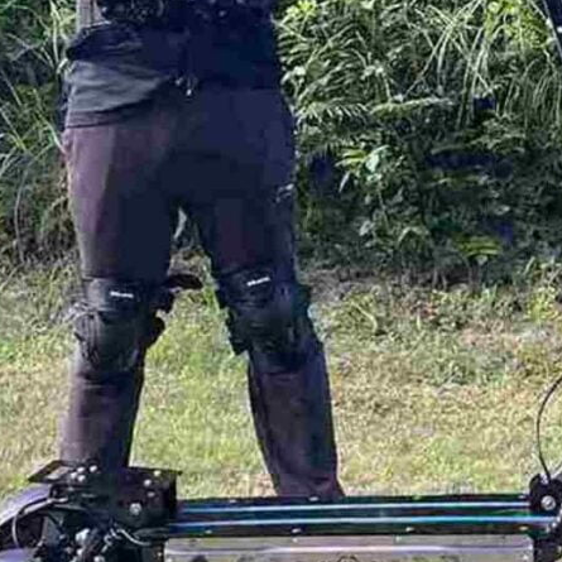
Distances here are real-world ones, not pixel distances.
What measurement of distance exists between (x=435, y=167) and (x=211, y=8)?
352 cm

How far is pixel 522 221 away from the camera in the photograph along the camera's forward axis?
6.67m

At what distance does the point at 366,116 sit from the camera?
6627 mm

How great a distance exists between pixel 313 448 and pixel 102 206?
689mm

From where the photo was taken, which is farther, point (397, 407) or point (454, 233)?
point (454, 233)

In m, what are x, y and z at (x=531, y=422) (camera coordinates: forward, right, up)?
(5.48, 0.81, -0.46)

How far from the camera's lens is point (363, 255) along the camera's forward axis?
6.73m

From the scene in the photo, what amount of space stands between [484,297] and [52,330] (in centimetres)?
164

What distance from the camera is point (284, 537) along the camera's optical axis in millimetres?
3268

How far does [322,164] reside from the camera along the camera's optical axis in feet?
22.5

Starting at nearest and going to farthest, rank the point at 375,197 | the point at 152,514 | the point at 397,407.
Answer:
the point at 152,514, the point at 397,407, the point at 375,197

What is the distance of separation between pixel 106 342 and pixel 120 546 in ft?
1.36

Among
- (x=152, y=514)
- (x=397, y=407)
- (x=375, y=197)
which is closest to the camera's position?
(x=152, y=514)

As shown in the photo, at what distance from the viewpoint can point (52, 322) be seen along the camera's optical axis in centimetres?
655

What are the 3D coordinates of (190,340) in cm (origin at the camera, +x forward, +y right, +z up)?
(620, -33, -21)

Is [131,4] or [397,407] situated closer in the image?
[131,4]

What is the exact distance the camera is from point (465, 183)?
667cm

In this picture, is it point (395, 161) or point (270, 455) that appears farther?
point (395, 161)

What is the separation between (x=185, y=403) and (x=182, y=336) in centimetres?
62

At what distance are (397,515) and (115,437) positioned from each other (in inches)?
25.7

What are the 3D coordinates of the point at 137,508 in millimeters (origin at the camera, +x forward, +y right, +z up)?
(3354, -281, -444)

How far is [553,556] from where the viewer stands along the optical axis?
3252mm

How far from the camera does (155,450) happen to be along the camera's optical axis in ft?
16.9
